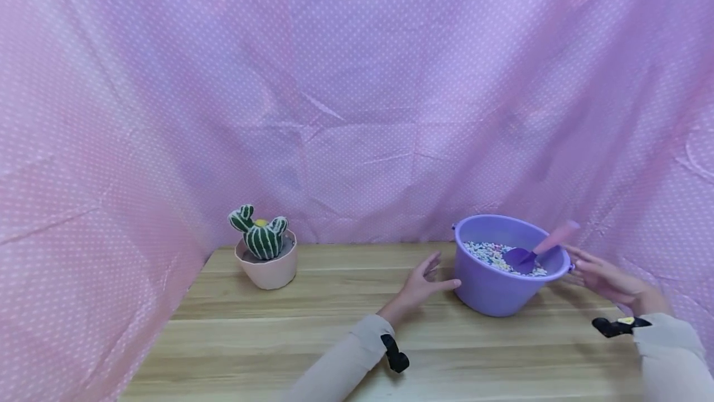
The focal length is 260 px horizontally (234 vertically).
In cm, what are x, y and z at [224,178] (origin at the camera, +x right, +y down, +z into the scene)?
(-32.1, -6.0, 61.2)

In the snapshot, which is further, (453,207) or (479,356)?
(453,207)

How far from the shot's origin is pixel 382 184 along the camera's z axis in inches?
25.46

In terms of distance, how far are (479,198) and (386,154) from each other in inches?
11.54

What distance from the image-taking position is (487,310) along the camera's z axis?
553mm

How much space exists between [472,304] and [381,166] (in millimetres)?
398

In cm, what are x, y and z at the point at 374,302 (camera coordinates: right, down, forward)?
(3.1, 25.6, 59.3)

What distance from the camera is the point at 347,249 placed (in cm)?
75.6

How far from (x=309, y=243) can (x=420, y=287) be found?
0.38 metres

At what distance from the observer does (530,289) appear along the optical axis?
0.49 m

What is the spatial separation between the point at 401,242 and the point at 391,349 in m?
0.38

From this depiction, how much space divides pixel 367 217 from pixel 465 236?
0.25 metres

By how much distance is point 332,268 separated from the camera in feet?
2.24

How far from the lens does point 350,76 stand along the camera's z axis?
0.50m

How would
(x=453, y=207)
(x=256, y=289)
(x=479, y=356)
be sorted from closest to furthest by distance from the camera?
(x=479, y=356)
(x=256, y=289)
(x=453, y=207)

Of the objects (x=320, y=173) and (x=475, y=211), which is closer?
(x=320, y=173)

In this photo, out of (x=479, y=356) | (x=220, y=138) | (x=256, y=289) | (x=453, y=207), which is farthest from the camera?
(x=453, y=207)

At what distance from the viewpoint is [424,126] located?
56.8cm

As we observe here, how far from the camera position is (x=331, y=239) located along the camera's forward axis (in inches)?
30.04

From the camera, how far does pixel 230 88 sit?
49.4cm

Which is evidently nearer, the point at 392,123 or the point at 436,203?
the point at 392,123

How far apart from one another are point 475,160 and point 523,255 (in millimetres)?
261

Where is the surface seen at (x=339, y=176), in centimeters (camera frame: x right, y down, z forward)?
(-5.2, -6.7, 63.9)
